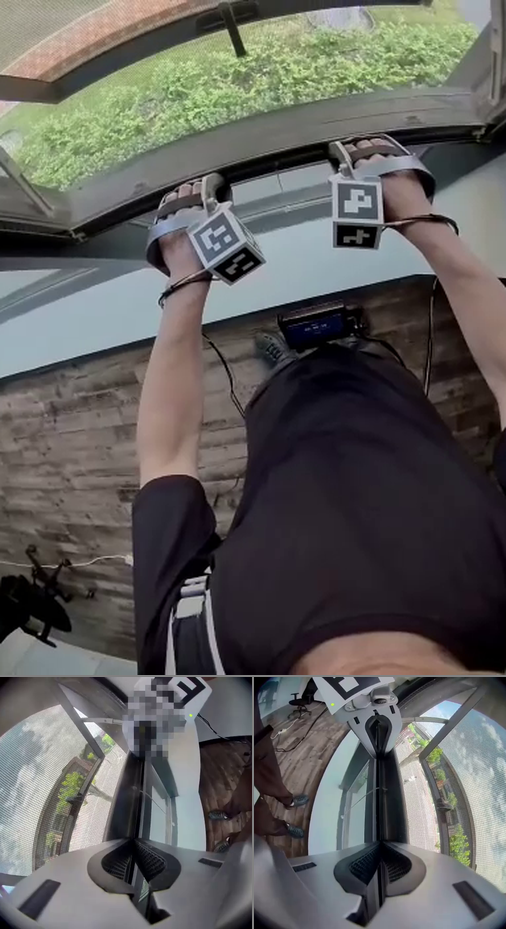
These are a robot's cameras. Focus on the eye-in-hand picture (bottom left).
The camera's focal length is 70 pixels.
In three-dimensional space, how far apart are the bar at 128,800 and point 182,793?
89.0 cm or so.
Need the farther of point 173,744 and the bar at 128,800 from the camera.
point 173,744
how much behind point 117,812 is point 182,793
It's 61.0 cm farther away.
Which is the far one, point 199,811 or point 131,803?
Farther: point 199,811
